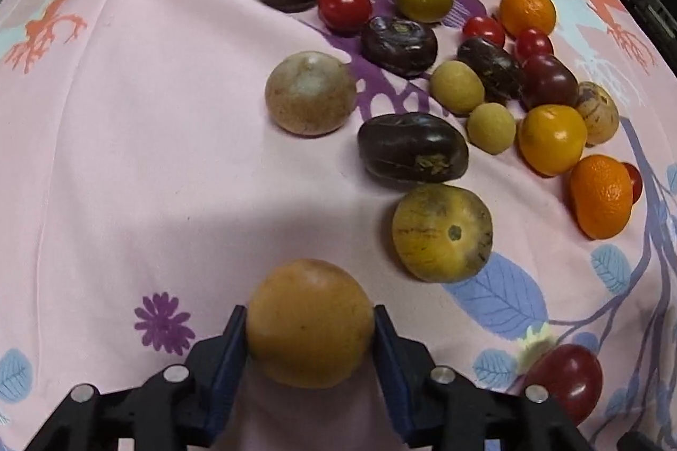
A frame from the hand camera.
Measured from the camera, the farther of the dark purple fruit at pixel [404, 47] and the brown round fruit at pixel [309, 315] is the dark purple fruit.
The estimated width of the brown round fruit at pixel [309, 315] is 43 millimetres.
